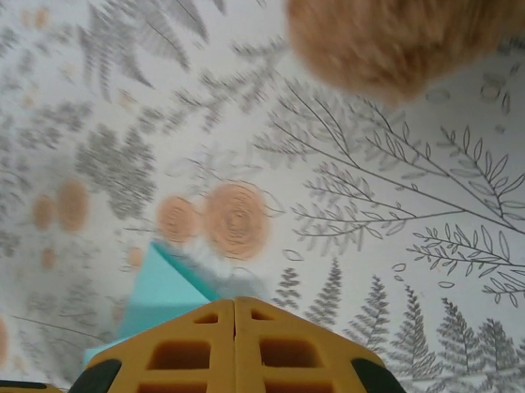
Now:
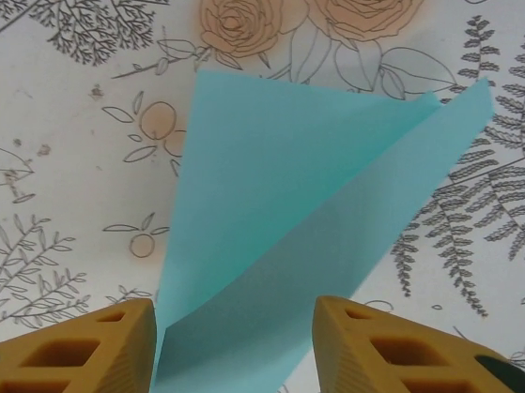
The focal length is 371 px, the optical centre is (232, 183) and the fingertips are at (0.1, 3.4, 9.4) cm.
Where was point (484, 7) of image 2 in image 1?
[296, 264]
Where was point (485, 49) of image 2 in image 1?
[291, 291]
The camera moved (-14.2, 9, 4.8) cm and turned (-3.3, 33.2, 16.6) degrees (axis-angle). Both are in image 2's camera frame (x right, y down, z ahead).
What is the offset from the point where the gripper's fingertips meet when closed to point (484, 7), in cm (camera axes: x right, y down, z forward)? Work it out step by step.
Match in image 1: (296, 264)
Lens distortion: small
Without the rotation = (296, 264) rotated by (3.3, -33.2, -16.6) degrees = (95, 256)
Disparity in x = 95 − 484 = -389 px
Pixels from centre = 95 − 232 = -137 px
Depth = (focal length × move right − pixels from centre × move ahead) ÷ disparity = (371 × (-14.2) − (-137) × 4.8) ÷ (-389) = (-5268.2 − (-657.6)) ÷ (-389) = -4610.6 ÷ (-389) = 11.9 cm
Right of the camera = (x − centre x) × depth ÷ focal length = (484 − 232) × 11.9 ÷ 371 = 8.1 cm
Down from the camera = (y − centre y) × depth ÷ focal length = (7 − 183) × 11.9 ÷ 371 = -5.6 cm
Offset = (right, down, depth) − fingertips = (8.1, -5.6, 11.9) − (0.1, 3.4, 9.4) = (8.0, -9.0, 2.5) cm
If I closed now, would that point be between the fingertips? no
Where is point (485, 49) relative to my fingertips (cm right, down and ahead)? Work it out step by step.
Match in image 1: (291, 291)
Lens distortion: small
Without the rotation = (291, 291) rotated by (3.3, -33.2, -16.6) degrees = (98, 284)
Disparity in x = 98 − 485 = -387 px
Pixels from centre = 98 − 232 = -134 px
Depth = (focal length × move right − pixels from centre × move ahead) ÷ disparity = (371 × (-14.2) − (-134) × 4.8) ÷ (-387) = (-5268.2 − (-643.2)) ÷ (-387) = -4625 ÷ (-387) = 12.0 cm
Right of the camera = (x − centre x) × depth ÷ focal length = (485 − 232) × 12.0 ÷ 371 = 8.2 cm
Down from the camera = (y − centre y) × depth ÷ focal length = (49 − 183) × 12.0 ÷ 371 = -4.3 cm
Offset = (right, down, depth) − fingertips = (8.2, -4.3, 12.0) − (0.1, 3.4, 9.4) = (8.1, -7.7, 2.6) cm
If I closed now, would that point be between the fingertips? no
